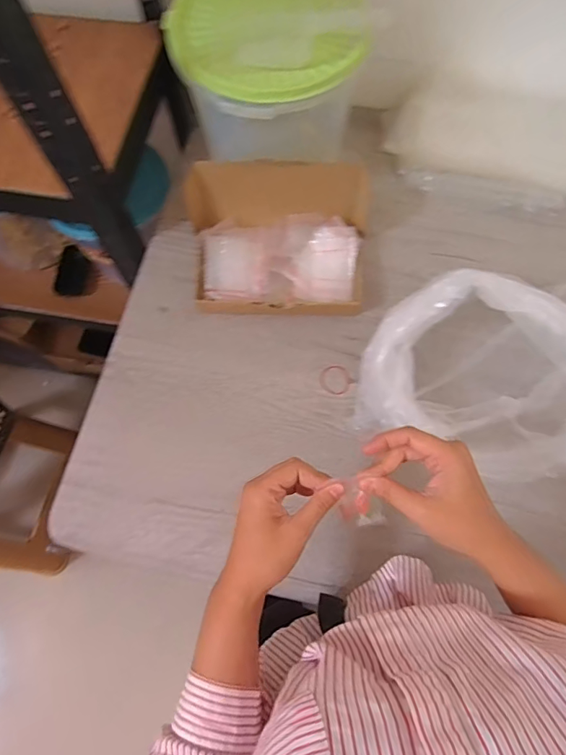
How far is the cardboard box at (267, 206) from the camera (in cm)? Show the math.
Edge pixels: (187, 216), (368, 216)
Actual size ≈ 22.2 cm
Size in the image = 368 − 187 = 181 px
Focal length ≈ 460 px
Depth = focal length × actual size / size in the image = 460 × 22.2 / 181 = 56.4 cm
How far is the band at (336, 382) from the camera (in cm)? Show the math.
Edge pixels: (319, 381), (354, 381)
Actual size ≈ 4.3 cm
Size in the image = 354 − 319 = 35 px
Depth = focal length × actual size / size in the image = 460 × 4.3 / 35 = 56.5 cm
